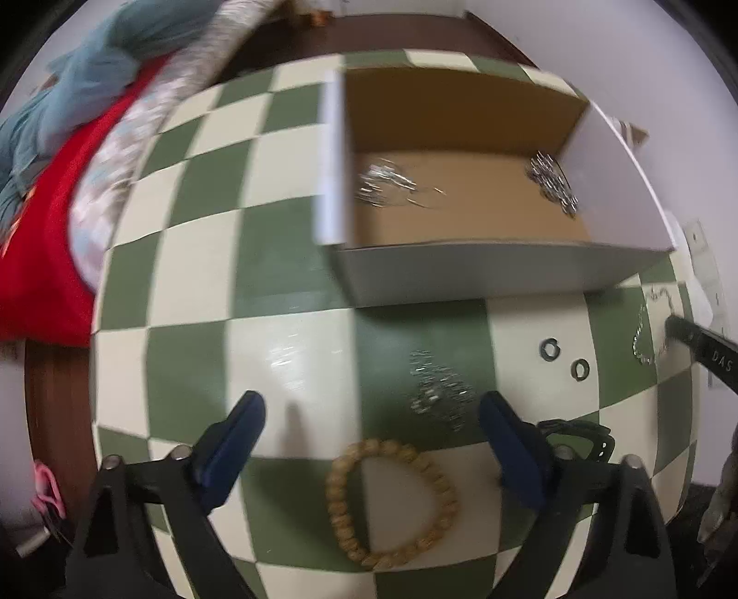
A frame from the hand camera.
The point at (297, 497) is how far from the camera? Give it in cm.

13.2

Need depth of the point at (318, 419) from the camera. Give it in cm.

14.3

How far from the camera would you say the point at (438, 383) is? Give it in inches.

5.7

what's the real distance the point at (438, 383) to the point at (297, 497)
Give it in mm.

103

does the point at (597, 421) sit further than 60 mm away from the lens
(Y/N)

Y.

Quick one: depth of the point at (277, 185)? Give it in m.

0.181

